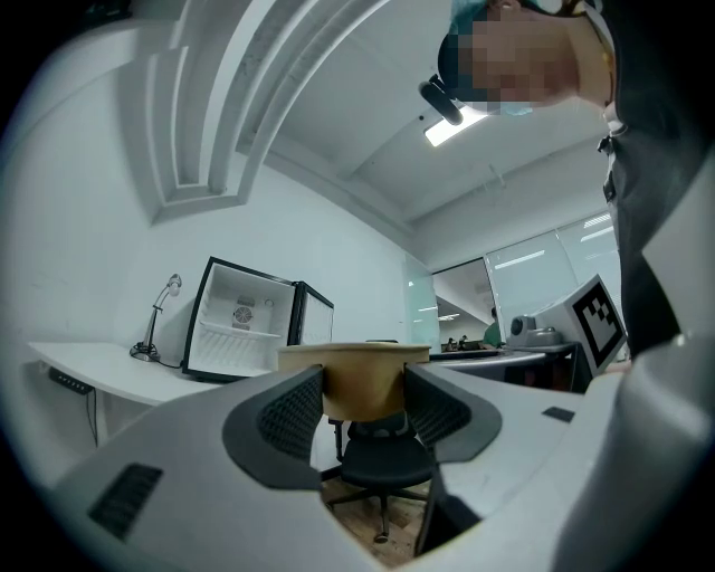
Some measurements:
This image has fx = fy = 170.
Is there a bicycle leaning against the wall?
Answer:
No, there is no bicycle in view.
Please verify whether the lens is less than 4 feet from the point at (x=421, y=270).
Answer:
Nope.
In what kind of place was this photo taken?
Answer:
A white-walled office or lab room
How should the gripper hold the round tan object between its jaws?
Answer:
It should squeeze gently from both sides and keep the object level so it isn't crushed or tipped.
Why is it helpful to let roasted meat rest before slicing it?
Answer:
Resting helps the meat keep more of its juices when it is cut.
